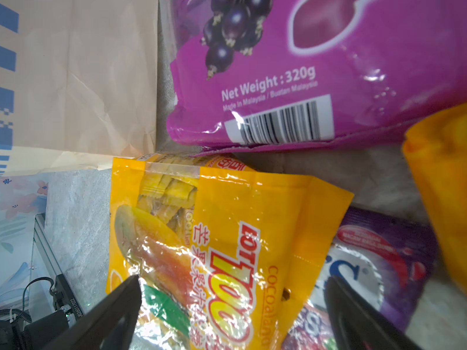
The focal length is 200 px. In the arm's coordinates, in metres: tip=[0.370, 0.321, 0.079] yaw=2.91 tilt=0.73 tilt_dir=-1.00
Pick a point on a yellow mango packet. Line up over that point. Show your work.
Yellow mango packet: at (226, 231)
Where the gripper would land: (246, 280)
Offset right in the image ~ -0.011 m
Offset up in the image ~ 0.022 m
Image right, in the arm's axes = (cos(yaw), sin(yaw)) = (cos(2.91), sin(2.91)) = (-0.973, 0.230)
Image up, in the arm's axes = (-sin(yaw), cos(yaw)) = (-0.230, -0.973)
Move = offset right * image right + offset up * image up = -0.011 * (-0.973, 0.230) + 0.022 * (-0.230, -0.973) = (0.006, -0.024) m
Target = tip + move = (0.370, 0.321) + (0.006, -0.024) = (0.376, 0.297) m
Distance to move = sqrt(0.006**2 + (-0.024)**2) = 0.025 m
Lined up before moving (within 0.02 m)? 0.025 >= 0.02, so no
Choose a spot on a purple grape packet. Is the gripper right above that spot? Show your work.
Purple grape packet: at (326, 69)
Where the gripper would land: (246, 280)
Offset right in the image ~ 0.040 m
Offset up in the image ~ 0.088 m
Image right, in the arm's axes = (cos(yaw), sin(yaw)) = (cos(2.91), sin(2.91)) = (-0.973, 0.230)
Image up, in the arm's axes = (-sin(yaw), cos(yaw)) = (-0.230, -0.973)
Move = offset right * image right + offset up * image up = 0.040 * (-0.973, 0.230) + 0.088 * (-0.230, -0.973) = (-0.059, -0.076) m
Target = tip + move = (0.370, 0.321) + (-0.059, -0.076) = (0.311, 0.245) m
Distance to move = sqrt((-0.059)**2 + (-0.076)**2) = 0.096 m
Lined up (within 0.02 m)? 0.096 >= 0.02, so no
